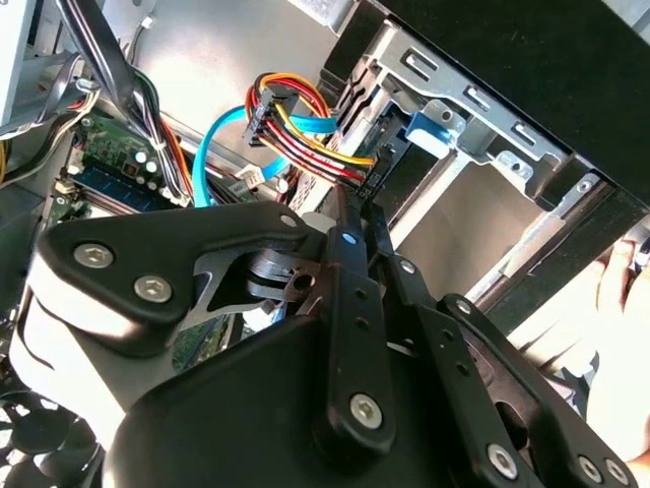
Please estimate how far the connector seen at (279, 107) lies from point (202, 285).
roughly 3.5 inches
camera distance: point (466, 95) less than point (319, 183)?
yes
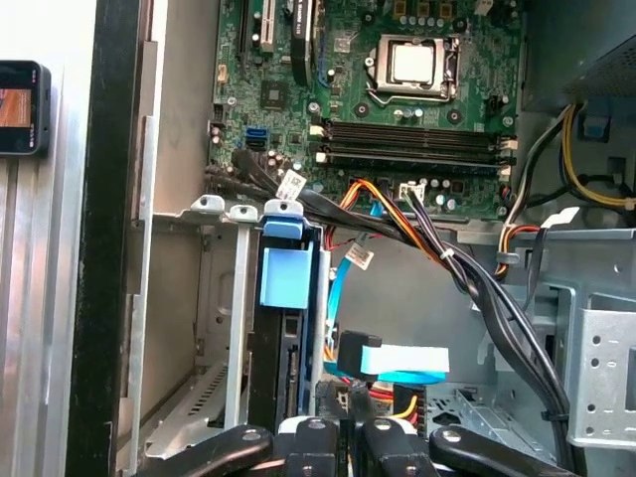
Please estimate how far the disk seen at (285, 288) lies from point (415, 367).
roughly 2.7 inches
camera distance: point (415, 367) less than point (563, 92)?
yes
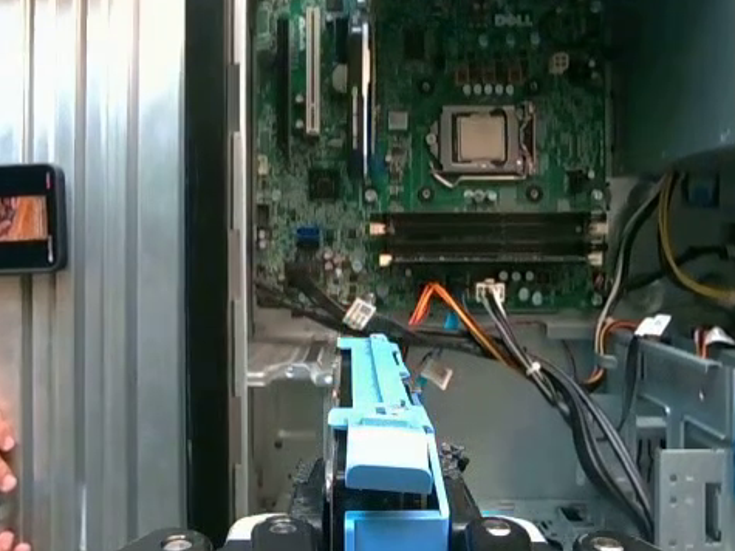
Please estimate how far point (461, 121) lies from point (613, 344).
roughly 7.1 inches
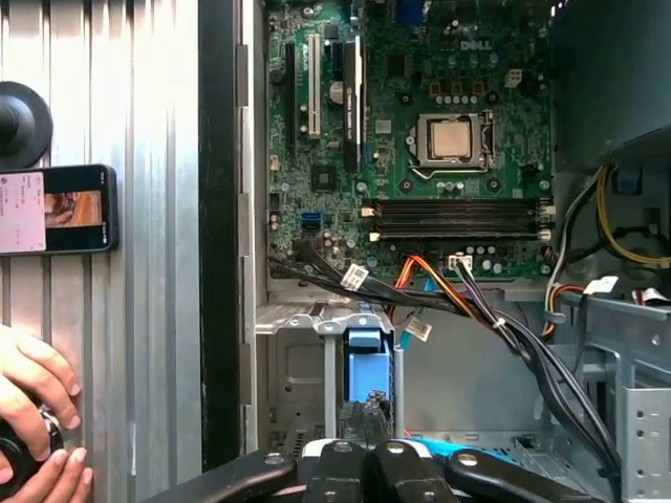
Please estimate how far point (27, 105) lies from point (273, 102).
roughly 9.1 inches
